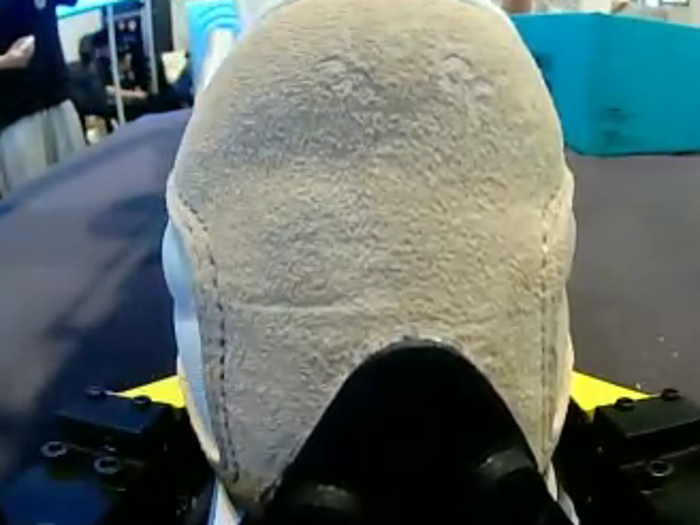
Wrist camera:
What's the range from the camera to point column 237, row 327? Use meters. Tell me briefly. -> Point column 237, row 327 has a depth from the camera of 0.071 meters.
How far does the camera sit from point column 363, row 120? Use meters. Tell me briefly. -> Measured from the camera, point column 363, row 120 is 0.066 meters away.
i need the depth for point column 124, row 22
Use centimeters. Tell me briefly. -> The depth of point column 124, row 22 is 338.5 centimeters.
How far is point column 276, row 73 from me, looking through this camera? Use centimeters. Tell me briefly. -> The camera is separated from point column 276, row 73 by 6.5 centimeters.
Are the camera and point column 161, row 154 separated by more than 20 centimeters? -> yes
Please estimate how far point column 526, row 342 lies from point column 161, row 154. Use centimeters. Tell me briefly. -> Straight-line distance, point column 526, row 342 to point column 161, row 154: 52.5 centimeters.
